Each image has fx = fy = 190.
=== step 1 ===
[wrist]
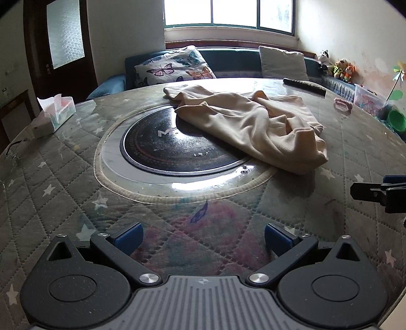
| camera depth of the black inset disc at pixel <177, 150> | 26.8cm |
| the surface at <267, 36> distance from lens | 206.7cm |
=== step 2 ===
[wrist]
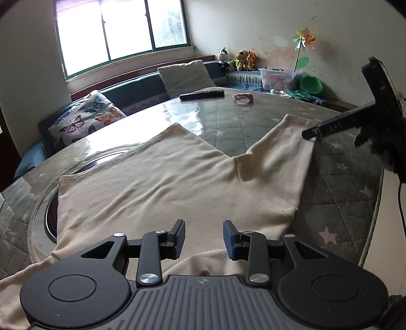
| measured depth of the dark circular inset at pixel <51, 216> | 23.7cm |
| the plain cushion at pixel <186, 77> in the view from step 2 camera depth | 190.4cm |
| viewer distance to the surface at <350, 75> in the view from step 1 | 146.3cm |
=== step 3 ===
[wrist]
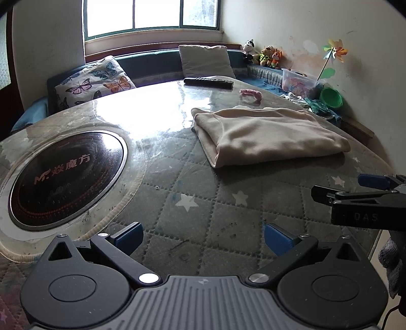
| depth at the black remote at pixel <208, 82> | 57.1cm |
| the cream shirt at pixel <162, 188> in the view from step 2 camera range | 25.5cm |
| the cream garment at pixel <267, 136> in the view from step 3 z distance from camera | 27.8cm |
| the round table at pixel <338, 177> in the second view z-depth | 22.3cm |
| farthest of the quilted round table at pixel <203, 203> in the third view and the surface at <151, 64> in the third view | The surface at <151, 64> in the third view |
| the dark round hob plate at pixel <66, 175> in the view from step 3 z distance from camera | 22.9cm |
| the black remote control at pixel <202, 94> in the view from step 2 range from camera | 63.9cm |
